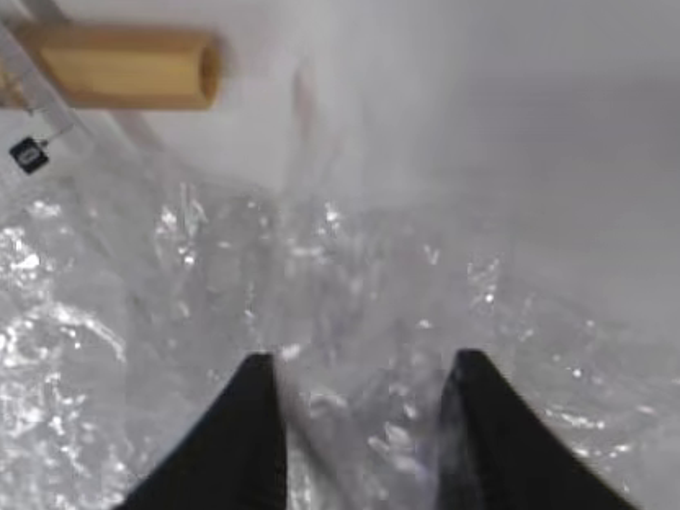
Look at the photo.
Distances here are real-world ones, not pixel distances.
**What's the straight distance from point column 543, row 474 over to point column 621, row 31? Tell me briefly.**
They're about 7.4 centimetres apart.

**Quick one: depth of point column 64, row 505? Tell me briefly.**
That's 16.1 centimetres.

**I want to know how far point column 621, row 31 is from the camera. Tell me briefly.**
Its depth is about 12.5 centimetres.

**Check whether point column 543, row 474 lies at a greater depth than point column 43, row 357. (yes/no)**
no

